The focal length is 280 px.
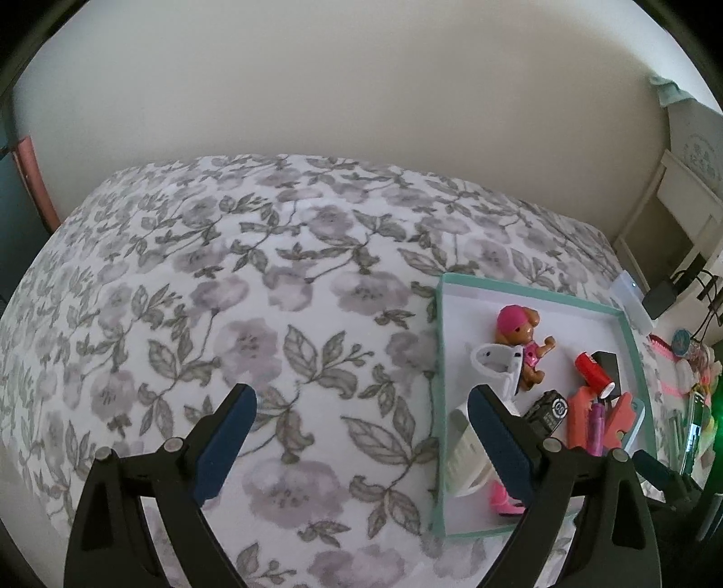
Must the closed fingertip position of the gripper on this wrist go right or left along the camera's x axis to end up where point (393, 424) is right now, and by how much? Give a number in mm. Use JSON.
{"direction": "right", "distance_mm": 27}

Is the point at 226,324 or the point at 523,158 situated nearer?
the point at 226,324

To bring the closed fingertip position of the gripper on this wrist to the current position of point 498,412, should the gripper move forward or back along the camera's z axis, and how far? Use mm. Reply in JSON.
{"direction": "back", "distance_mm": 46}

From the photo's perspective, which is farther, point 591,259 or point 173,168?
point 173,168

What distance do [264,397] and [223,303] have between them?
0.11m

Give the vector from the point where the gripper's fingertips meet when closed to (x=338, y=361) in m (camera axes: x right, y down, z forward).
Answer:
(-0.018, 0.008, 0.104)

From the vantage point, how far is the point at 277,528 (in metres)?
0.15

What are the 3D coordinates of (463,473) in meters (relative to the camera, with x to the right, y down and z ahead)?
(0.070, 0.110, 0.156)

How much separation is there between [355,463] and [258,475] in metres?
0.08

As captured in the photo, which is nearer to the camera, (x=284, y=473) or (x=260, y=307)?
(x=284, y=473)

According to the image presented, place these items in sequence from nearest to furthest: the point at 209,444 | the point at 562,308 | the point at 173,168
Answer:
1. the point at 209,444
2. the point at 562,308
3. the point at 173,168

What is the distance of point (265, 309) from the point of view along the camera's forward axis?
259 mm

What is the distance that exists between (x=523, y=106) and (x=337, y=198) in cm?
38.2

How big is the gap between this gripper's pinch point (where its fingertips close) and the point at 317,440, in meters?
0.10

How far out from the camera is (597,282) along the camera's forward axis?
0.32 metres

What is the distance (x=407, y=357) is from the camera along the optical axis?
24.1cm

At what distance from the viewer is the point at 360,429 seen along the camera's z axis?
203 mm

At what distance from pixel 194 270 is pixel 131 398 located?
16.3cm

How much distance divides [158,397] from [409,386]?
22.8 centimetres

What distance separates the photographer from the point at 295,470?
0.18 m

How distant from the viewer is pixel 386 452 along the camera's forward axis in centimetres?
19.3

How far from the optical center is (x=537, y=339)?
0.836 ft

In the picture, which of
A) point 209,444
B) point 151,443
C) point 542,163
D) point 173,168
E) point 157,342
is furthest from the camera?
point 173,168

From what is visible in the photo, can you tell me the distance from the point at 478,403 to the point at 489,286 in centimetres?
19.6

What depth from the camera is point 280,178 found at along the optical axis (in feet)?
1.31

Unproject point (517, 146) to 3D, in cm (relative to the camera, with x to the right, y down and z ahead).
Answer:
(29.0, -30.5, 38.7)

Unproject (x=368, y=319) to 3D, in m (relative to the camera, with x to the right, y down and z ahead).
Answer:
(0.008, 0.007, 0.261)
